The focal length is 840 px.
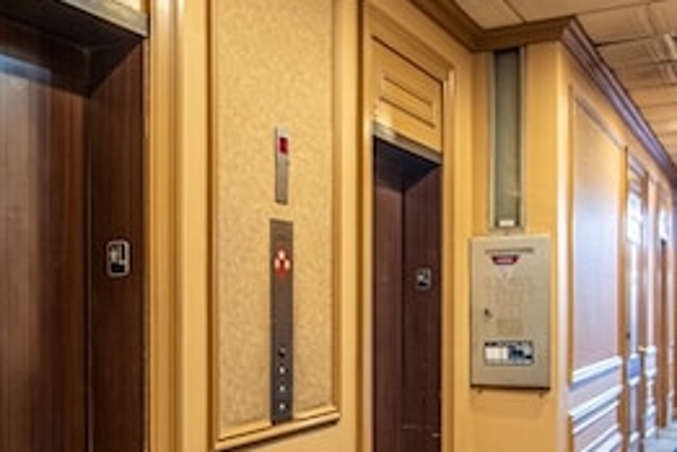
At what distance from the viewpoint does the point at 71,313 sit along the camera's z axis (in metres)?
2.59

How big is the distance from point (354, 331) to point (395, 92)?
1.35m

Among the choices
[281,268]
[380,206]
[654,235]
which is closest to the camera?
[281,268]

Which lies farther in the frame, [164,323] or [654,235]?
[654,235]

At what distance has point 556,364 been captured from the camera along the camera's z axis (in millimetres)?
5269

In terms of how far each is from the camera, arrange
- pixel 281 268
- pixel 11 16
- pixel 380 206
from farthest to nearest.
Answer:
pixel 380 206 > pixel 281 268 > pixel 11 16

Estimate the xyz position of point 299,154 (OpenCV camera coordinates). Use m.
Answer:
(-0.17, -0.28, 3.47)

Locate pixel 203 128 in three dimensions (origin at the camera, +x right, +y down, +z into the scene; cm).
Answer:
(-46, -32, 286)

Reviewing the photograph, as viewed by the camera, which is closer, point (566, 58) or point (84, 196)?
point (84, 196)

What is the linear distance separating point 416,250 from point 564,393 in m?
1.42

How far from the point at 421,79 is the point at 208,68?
6.90 ft

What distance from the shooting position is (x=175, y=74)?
8.95 ft

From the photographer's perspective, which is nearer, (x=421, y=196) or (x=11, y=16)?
(x=11, y=16)

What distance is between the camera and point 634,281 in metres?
8.74

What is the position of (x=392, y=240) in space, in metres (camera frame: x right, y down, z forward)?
(0.30, 0.10, 4.93)

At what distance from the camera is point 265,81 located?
3.27 meters

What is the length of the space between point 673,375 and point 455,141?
8315 mm

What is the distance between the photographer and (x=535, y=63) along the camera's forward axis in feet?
18.2

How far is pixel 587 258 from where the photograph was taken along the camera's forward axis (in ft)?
20.7

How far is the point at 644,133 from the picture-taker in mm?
8715

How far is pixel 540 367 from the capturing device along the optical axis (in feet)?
17.0

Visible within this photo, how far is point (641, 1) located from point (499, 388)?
7.79 ft

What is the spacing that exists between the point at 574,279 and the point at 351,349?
252 cm
